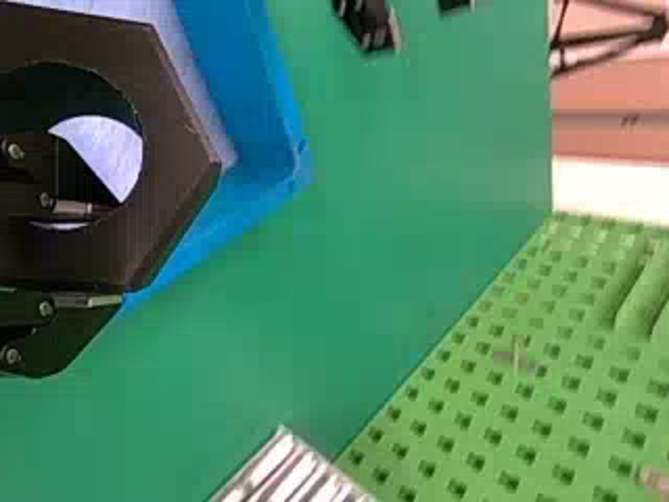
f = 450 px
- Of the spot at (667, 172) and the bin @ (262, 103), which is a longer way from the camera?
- The spot at (667, 172).
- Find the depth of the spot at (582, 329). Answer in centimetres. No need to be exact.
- 80 centimetres.
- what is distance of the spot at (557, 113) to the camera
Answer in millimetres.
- 1855 millimetres.
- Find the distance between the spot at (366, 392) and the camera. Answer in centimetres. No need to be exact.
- 73 centimetres.
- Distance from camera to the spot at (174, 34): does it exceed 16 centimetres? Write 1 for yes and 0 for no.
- 1
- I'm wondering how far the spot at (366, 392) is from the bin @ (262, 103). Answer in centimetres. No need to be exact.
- 51 centimetres.
